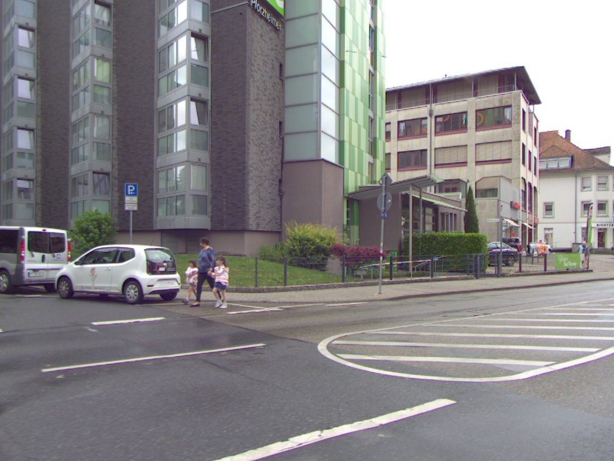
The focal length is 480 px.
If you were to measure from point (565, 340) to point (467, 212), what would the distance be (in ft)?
85.6

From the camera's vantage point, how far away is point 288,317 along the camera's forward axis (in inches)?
360

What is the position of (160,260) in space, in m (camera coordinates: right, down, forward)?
(-3.84, 0.76, 12.18)

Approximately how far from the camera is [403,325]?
8.72 metres

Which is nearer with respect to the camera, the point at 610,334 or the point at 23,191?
the point at 610,334

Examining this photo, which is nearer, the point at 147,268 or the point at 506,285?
the point at 147,268

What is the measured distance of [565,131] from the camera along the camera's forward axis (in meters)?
77.2

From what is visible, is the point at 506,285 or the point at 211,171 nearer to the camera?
the point at 506,285

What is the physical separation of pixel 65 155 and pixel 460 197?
91.6 ft

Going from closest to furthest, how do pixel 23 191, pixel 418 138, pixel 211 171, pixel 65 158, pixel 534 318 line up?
1. pixel 534 318
2. pixel 211 171
3. pixel 65 158
4. pixel 23 191
5. pixel 418 138

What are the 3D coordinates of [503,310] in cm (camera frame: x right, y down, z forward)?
(408, 162, 1057)

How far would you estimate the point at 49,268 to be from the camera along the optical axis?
13.8 meters

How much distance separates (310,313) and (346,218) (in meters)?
16.5

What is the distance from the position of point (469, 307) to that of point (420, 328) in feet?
10.6

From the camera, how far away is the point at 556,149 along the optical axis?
73057 mm

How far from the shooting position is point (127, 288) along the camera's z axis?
11.6 metres

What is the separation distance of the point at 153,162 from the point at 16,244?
920 cm

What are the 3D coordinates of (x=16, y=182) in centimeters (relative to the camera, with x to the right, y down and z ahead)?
(-1738, -278, 2699)

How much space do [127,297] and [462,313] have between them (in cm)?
785

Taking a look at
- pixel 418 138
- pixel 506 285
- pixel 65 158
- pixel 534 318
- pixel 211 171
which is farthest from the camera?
pixel 418 138

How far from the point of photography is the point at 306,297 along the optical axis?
13.2 m

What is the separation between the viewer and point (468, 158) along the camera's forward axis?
46538mm

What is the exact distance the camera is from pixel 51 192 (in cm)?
2405
